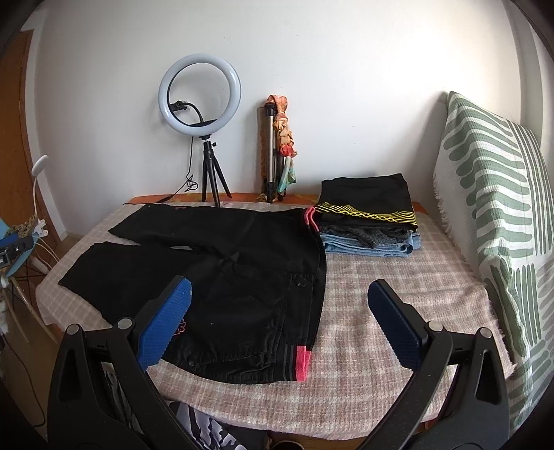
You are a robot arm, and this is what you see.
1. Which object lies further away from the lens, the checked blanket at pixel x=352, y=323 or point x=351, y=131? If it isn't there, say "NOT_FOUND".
point x=351, y=131
